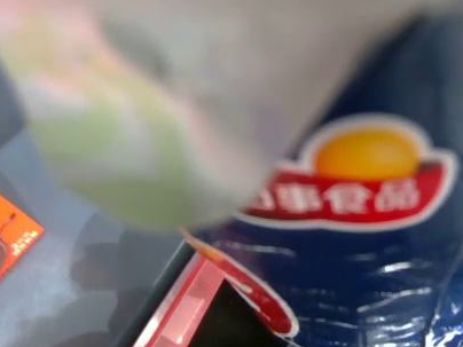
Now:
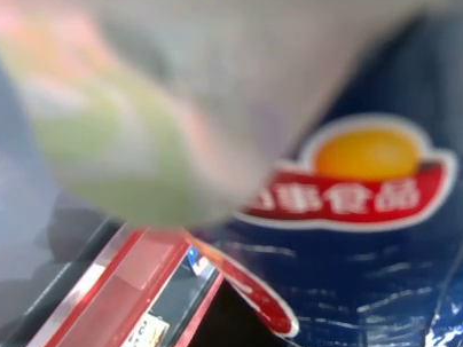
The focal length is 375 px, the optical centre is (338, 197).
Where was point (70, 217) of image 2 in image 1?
[119, 296]
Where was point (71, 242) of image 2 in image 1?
[121, 319]
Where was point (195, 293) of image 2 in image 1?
hidden
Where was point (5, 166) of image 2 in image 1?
[64, 255]
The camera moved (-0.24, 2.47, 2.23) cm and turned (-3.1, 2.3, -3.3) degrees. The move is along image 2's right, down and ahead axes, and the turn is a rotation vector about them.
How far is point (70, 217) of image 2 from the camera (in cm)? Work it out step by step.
Match in image 1: (119, 296)
Lens distortion: small
Corrected for the turn = (119, 296) rotated by (3.1, -2.3, 3.3) degrees = (96, 263)
Shift in y = 263 - 217 = 46 px
Pixels from centre = 263 - 197 = 66 px
Depth = (focal length · move down - pixels from centre · move ahead) / shift = (375 · 2.47 - 66 · 2.23) / 46 = (926.25 - 147.18) / 46 = 779.07 / 46 = 16.9 cm
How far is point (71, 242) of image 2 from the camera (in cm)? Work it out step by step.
Match in image 1: (121, 319)
Lens distortion: small
Corrected for the turn = (121, 319) rotated by (3.1, -2.3, 3.3) degrees = (98, 286)
Shift in y = 286 - 242 = 44 px
Pixels from centre = 286 - 197 = 89 px
Depth = (focal length · move down - pixels from centre · move ahead) / shift = (375 · 2.47 - 89 · 2.23) / 44 = (926.25 - 198.47) / 44 = 727.78 / 44 = 16.5 cm
